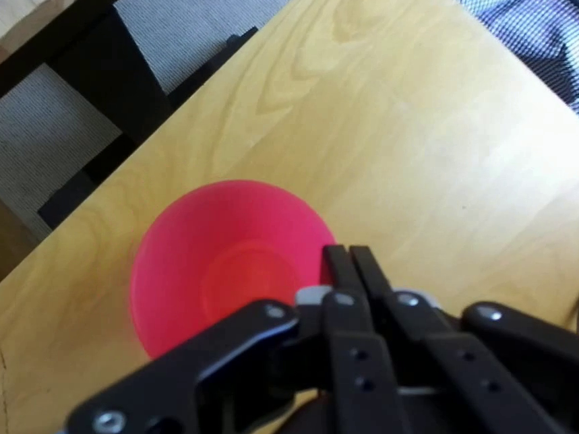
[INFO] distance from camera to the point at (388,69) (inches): 16.2
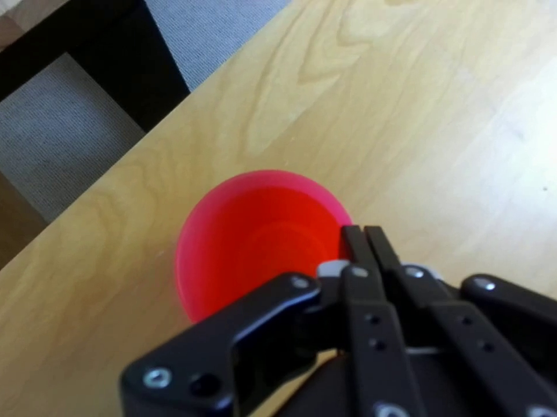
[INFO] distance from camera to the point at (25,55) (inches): 15.6
